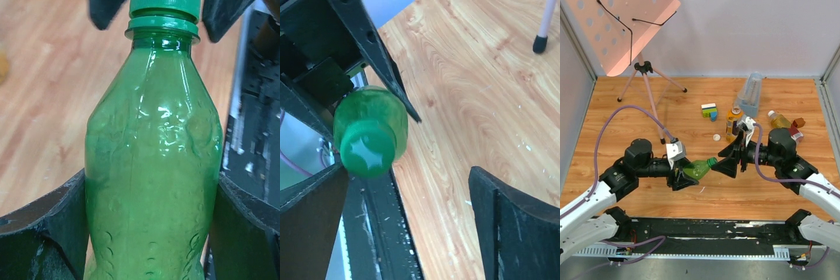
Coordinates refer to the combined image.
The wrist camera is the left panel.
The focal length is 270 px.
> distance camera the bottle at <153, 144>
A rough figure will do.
4 in
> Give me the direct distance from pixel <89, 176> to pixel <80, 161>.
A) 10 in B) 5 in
A
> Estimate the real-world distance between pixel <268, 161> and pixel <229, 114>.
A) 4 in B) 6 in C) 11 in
A
